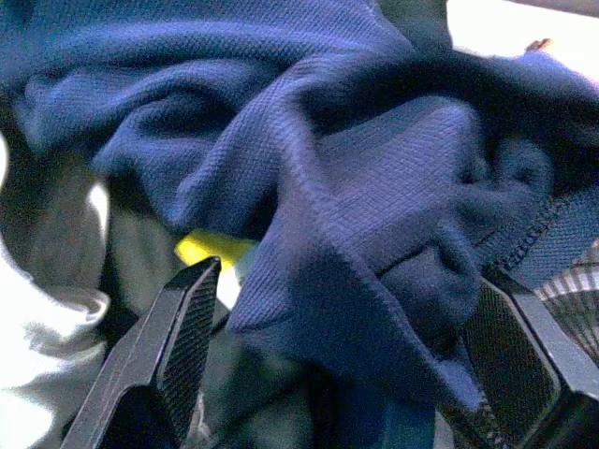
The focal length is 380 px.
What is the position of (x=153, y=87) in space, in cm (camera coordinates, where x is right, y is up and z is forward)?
(-3.7, 3.3, 9.4)

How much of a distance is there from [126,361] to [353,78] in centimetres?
7.3

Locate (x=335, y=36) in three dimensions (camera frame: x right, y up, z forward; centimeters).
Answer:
(0.9, 4.5, 9.4)

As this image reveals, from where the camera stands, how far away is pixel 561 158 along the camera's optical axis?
0.092 meters

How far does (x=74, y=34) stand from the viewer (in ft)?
0.324

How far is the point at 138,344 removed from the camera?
71 mm

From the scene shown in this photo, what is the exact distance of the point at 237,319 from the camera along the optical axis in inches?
3.30

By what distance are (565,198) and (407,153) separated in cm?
4.9

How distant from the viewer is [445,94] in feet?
0.286

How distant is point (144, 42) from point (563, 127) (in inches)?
4.02

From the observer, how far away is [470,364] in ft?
0.305

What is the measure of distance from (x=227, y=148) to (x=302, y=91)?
0.020 metres

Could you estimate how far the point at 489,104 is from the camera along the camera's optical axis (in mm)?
87

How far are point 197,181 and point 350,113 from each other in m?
0.038

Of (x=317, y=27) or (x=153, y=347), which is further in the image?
(x=317, y=27)

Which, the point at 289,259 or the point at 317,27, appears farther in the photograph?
the point at 317,27

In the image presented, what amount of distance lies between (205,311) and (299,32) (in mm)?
74

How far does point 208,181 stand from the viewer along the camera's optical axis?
0.087 metres

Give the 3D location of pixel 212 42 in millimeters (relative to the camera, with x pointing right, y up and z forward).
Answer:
(-22, 44, 94)

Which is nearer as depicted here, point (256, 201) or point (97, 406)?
point (97, 406)

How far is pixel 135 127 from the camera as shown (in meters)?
0.096
